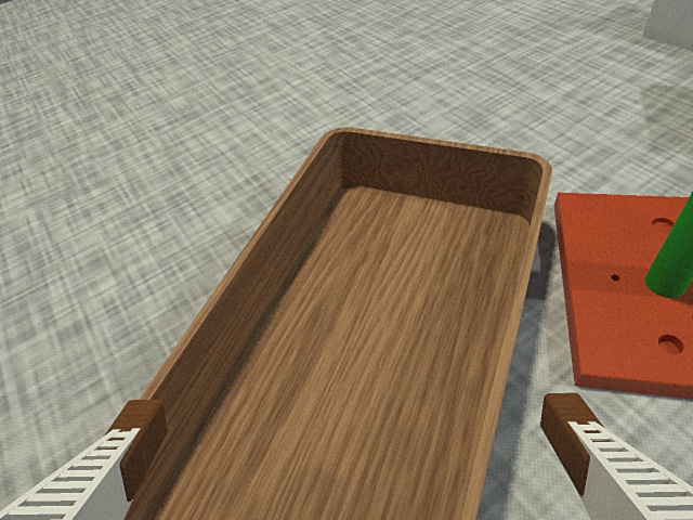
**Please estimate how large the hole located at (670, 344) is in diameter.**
about 1 cm

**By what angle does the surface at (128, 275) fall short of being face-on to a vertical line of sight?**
about 0°

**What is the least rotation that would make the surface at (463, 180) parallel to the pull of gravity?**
about 0°

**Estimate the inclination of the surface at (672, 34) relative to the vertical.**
about 0°

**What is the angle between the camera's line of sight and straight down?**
about 41°

